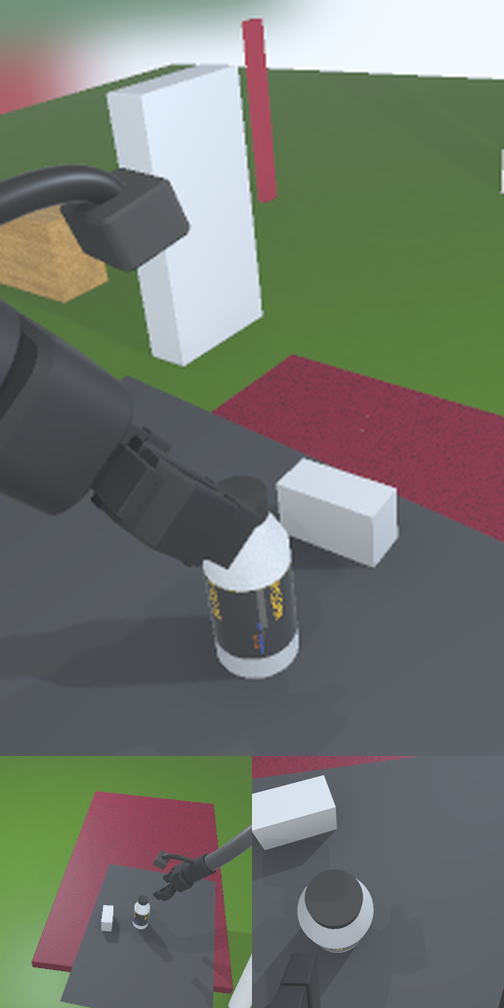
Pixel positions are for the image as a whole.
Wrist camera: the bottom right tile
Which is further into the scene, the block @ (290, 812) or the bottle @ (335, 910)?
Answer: the block
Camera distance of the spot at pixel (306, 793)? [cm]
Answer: 24.0 centimetres
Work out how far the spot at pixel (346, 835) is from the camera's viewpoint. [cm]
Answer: 27.7 centimetres
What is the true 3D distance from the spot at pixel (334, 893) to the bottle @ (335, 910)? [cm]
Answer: 0.9 centimetres
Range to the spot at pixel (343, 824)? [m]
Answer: 0.280 metres
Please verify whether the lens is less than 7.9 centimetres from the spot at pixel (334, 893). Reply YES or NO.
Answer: NO
